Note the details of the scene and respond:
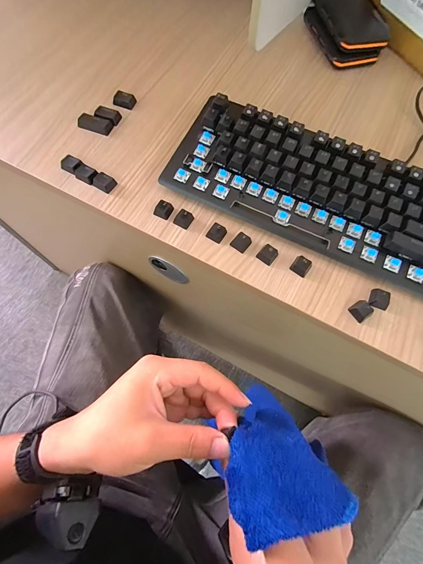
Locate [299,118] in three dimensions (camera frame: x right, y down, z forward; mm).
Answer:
(114, -212, 379)

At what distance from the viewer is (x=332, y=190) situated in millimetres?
303

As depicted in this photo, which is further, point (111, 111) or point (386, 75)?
point (386, 75)

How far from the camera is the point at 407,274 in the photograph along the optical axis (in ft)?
0.949

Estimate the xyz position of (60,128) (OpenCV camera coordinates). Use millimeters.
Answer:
(-190, -192, 366)

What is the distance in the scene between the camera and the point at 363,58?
404 mm

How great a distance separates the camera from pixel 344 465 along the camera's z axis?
44.1 cm

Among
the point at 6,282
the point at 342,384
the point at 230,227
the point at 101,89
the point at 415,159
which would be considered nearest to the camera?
the point at 230,227

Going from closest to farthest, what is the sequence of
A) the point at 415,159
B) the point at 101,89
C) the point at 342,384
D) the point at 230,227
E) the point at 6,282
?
the point at 230,227
the point at 415,159
the point at 101,89
the point at 342,384
the point at 6,282

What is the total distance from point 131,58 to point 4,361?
3.264 feet

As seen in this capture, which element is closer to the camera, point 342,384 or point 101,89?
point 101,89

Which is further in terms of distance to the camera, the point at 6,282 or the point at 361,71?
the point at 6,282

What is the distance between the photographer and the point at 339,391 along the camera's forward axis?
0.677m

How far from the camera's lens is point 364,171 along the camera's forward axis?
1.006 ft

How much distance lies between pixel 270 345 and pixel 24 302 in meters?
0.863

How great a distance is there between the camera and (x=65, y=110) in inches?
14.92

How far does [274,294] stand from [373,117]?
0.287 metres

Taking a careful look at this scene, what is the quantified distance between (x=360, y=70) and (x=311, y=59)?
70 mm

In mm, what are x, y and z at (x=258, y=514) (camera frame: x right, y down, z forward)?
(28, 138, 174)

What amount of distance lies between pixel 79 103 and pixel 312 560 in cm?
51.0

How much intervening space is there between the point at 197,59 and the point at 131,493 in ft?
2.023

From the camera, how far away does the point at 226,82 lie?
1.309 feet

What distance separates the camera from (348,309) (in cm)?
28.9
